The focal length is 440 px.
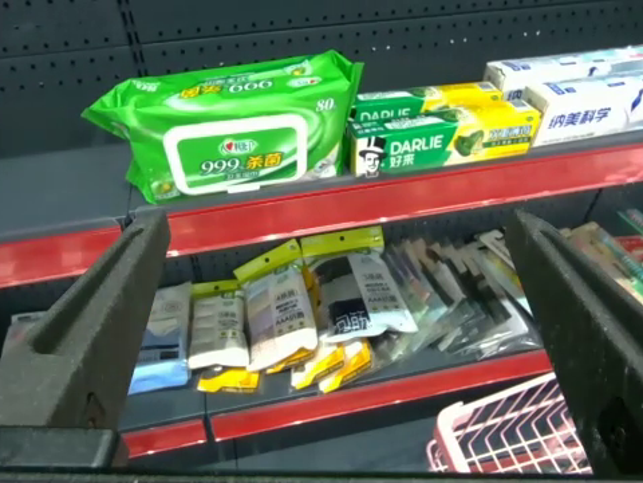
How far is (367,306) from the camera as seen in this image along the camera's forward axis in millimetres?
836

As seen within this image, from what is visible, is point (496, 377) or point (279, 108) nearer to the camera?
point (279, 108)

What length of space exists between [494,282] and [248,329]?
1.999ft

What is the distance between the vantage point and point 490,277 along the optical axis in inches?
42.14

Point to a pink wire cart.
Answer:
(545, 428)

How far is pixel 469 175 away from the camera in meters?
0.456

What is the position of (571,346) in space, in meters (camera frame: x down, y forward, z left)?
(0.023, 0.098, -0.054)

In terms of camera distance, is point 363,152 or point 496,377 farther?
point 496,377

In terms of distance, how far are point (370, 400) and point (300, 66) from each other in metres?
0.710

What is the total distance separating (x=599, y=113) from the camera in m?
0.468

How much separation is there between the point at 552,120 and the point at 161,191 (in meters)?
0.388

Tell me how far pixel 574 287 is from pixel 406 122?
35.2 centimetres

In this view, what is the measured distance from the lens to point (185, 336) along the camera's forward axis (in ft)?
2.477

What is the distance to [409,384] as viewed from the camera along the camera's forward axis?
0.920 meters

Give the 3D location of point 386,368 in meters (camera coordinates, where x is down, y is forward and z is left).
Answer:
(0.258, 0.903, -0.132)

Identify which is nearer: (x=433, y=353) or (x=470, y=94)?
(x=470, y=94)

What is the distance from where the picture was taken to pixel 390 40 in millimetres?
655

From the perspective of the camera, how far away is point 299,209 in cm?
42.8
